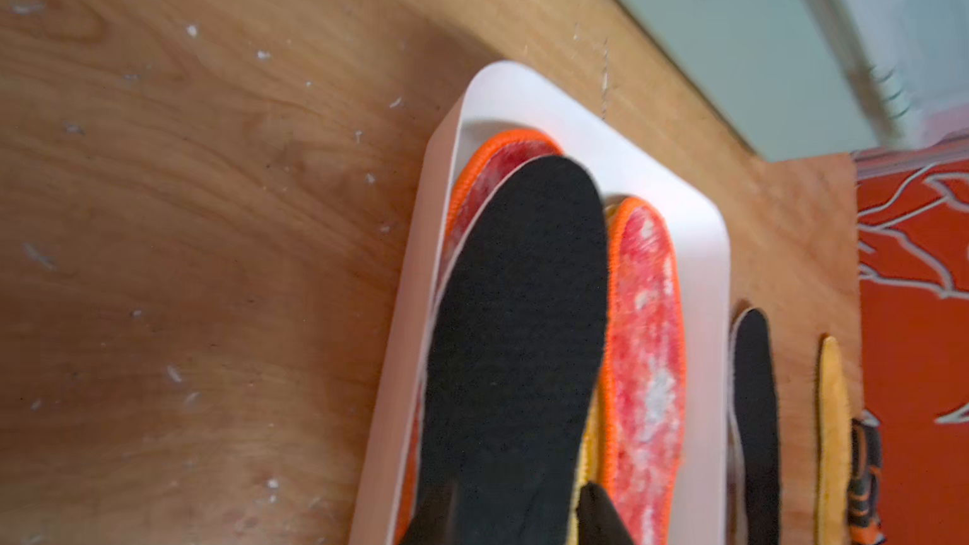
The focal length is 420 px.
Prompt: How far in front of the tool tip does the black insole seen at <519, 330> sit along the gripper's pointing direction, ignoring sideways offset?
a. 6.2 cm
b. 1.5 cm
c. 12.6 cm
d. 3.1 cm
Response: a. 6.2 cm

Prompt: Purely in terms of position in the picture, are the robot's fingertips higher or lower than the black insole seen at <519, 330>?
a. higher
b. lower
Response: b. lower

